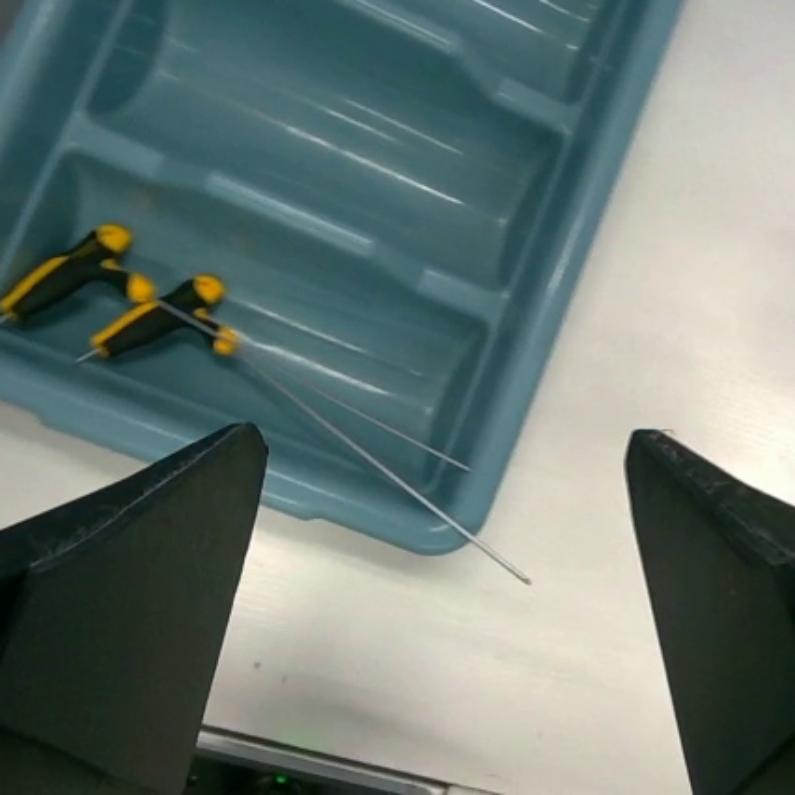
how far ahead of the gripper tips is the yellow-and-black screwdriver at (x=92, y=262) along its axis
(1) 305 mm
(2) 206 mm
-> (2) 206 mm
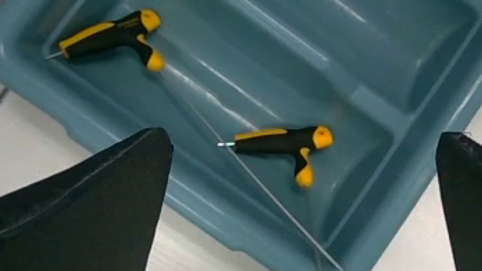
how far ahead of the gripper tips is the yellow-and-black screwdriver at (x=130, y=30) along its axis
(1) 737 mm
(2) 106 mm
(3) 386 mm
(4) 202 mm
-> (4) 202 mm
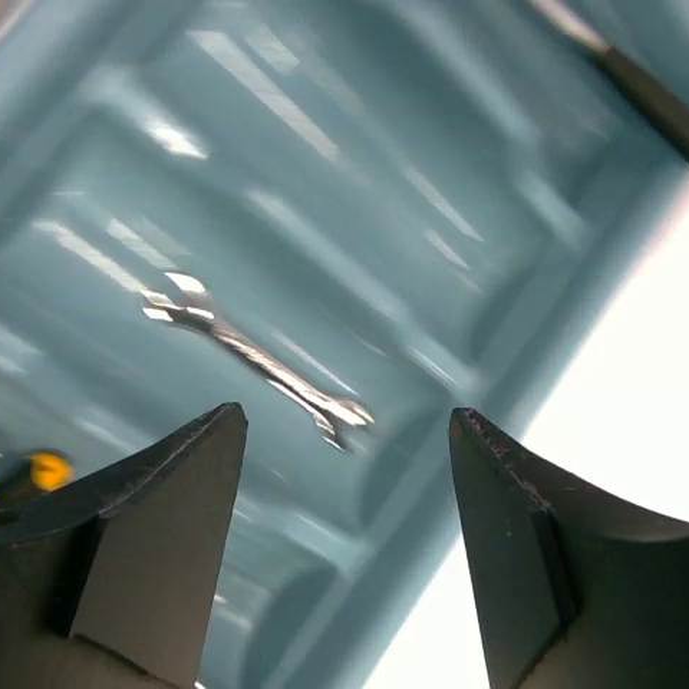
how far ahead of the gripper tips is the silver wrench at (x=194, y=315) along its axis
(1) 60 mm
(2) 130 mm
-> (2) 130 mm
